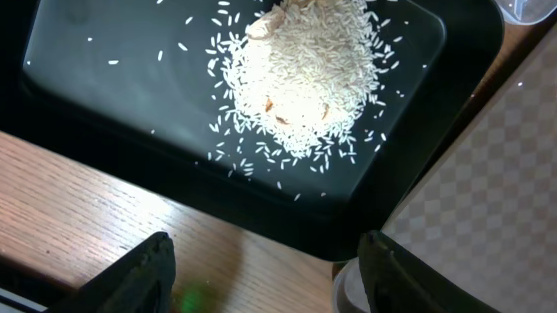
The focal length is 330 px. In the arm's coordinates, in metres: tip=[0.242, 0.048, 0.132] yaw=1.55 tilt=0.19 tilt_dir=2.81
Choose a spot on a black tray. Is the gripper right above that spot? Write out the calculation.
Black tray: pixel (85, 107)
Spot straight below the gripper: (251, 127)
Error right in the image ≈ -0.114 m
Error up in the image ≈ 0.014 m
Image right, in the arm's axes = (cos(yaw), sin(yaw)) = (cos(1.55), sin(1.55)) = (0.021, 1.000)
Image up, in the arm's axes = (-sin(yaw), cos(yaw)) = (-1.000, 0.021)
Move = error right × image right + error up × image up = -0.114 × (0.021, 1.000) + 0.014 × (-1.000, 0.021) = (-0.016, -0.114) m
New position = tip + move = (0.242, 0.048) + (-0.016, -0.114) = (0.226, -0.066) m
Length of the move = √((-0.016)² + (-0.114)²) = 0.115 m
Lined up (within 0.02 m)? 0.115 ≥ 0.02, so no
